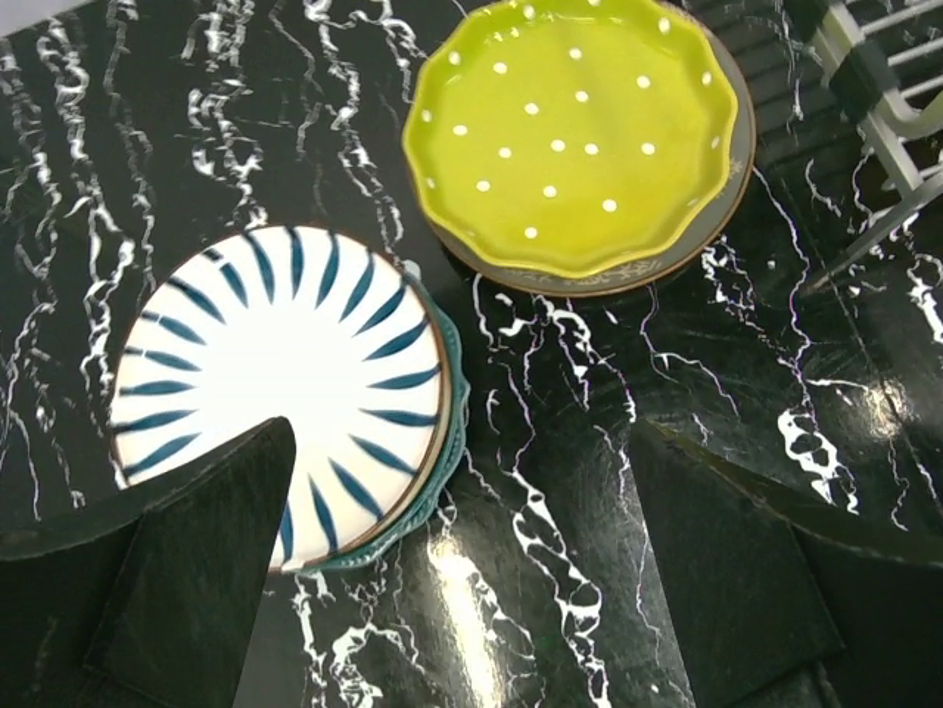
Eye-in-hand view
For the fingers to line up with the dish rack @ (862,74), the hand should shift 19.4 cm right.
The gripper's remaining advance to be level with the dish rack @ (862,74) is 21.0 cm.
